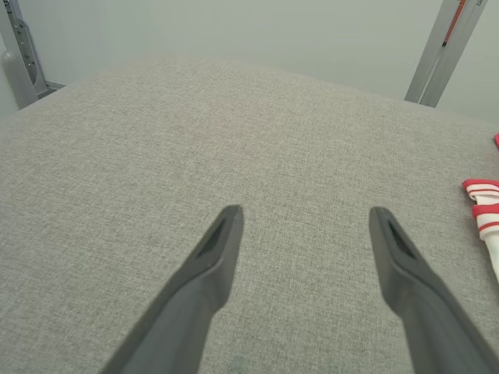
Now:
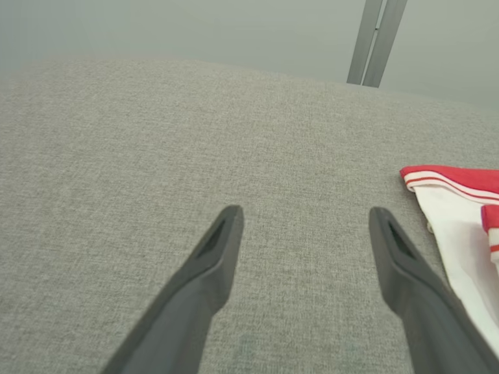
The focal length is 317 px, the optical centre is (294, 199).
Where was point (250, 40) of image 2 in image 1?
[318, 54]
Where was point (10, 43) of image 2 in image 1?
[106, 37]
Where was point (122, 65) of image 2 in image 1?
[220, 68]
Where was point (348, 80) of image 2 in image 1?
[406, 98]
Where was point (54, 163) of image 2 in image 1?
[178, 141]
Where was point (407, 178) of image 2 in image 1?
[469, 189]
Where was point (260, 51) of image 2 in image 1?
[326, 65]
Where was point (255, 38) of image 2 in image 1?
[323, 53]
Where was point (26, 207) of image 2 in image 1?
[161, 171]
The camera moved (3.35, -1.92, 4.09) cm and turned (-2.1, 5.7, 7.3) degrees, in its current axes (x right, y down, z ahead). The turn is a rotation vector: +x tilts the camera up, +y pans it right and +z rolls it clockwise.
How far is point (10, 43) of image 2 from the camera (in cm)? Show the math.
In image 1: (106, 37)
Lens distortion: too large to triangulate
Depth ≈ 66.1 cm
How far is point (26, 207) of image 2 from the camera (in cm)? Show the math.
In image 1: (161, 171)
Lens distortion: too large to triangulate
Depth ≈ 18.1 cm
